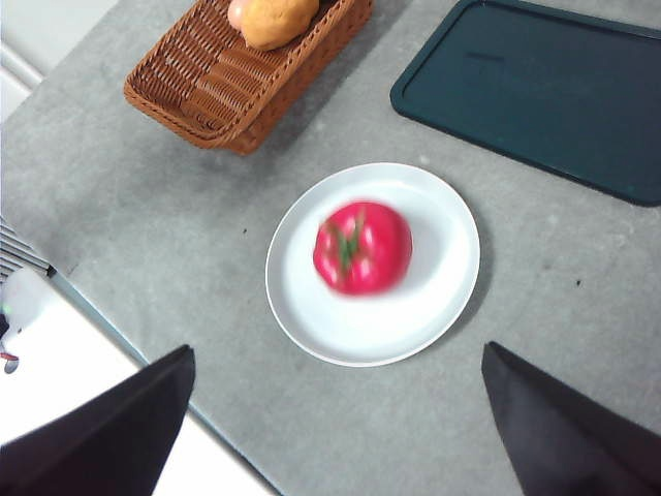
Compute the distance from the fingertips to the tomato at (362, 249). (Unit: m) Round it. Tell me briefly.
About 0.23 m straight-line.
How far back from the lens is the plate at (434, 301)? (Unit: m) Round it. Tell me briefly.
I'd estimate 0.37 m.
Tell me the sideways distance I'd have to cover to line up with the plate at (434, 301). (Unit: m) Round it. Tell me briefly.
0.08 m right, approximately.
